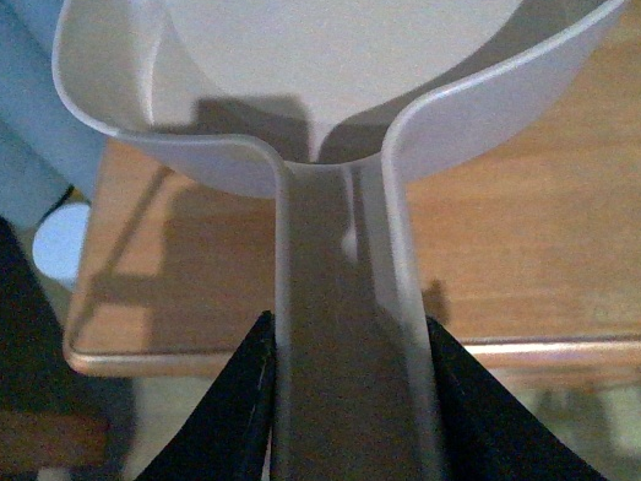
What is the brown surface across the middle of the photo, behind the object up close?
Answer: A wooden tabletop
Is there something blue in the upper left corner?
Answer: Yes, there is something blue in the upper left corner.
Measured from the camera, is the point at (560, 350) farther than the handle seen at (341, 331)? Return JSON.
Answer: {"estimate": true}
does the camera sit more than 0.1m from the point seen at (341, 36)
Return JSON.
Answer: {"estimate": true}
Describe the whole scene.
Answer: A pale, smooth object with a wide, curved top and a narrow, hollow stem fills much of the view, with dark gripper fingers on either side of the stem. Behind it is a blurry brown wooden surface. Something blue and a small, pale round shape are at the left.
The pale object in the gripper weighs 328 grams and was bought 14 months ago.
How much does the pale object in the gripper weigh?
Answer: 328 grams
